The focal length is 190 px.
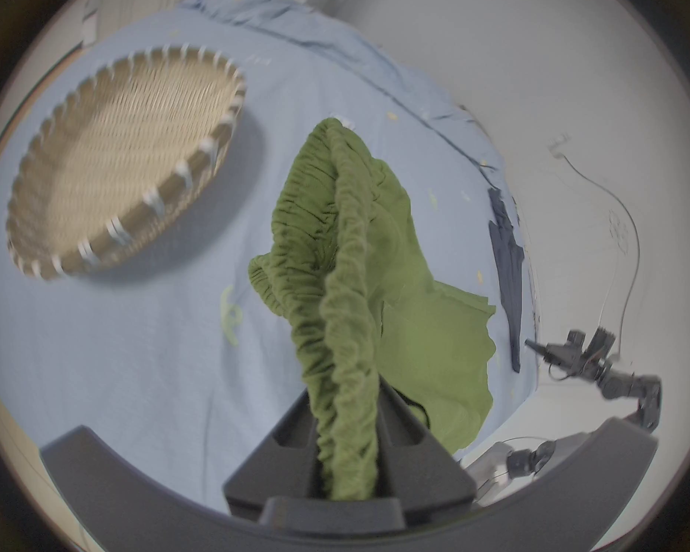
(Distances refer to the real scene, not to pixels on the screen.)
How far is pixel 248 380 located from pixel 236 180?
207 mm

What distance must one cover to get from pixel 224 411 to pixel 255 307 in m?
0.11

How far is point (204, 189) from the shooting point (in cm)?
16.2

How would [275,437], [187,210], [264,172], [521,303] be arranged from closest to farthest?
1. [275,437]
2. [187,210]
3. [264,172]
4. [521,303]

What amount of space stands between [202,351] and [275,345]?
68mm

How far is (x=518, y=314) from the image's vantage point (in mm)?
537

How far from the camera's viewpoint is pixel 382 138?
330 mm

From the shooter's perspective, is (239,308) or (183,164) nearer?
(183,164)

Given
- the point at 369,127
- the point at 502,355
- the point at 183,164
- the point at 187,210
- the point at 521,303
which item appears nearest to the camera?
the point at 183,164

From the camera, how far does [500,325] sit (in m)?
0.45

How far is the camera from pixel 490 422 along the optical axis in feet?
1.19

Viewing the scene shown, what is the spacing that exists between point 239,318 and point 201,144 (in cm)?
14.5

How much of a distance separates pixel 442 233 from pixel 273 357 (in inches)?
14.50

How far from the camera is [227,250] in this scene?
6.60 inches

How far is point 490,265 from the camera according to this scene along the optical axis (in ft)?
1.56

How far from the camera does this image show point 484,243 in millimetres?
479

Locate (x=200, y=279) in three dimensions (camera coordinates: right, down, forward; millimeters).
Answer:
(-132, 3, 151)

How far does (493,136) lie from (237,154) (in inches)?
81.64

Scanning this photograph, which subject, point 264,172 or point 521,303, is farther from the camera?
point 521,303

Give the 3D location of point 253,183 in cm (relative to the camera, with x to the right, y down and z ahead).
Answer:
(-10.2, -10.3, 19.1)

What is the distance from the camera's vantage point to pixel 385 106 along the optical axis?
0.38 metres

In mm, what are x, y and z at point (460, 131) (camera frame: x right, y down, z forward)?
(410, -516, 517)

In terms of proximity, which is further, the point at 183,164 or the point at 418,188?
the point at 418,188
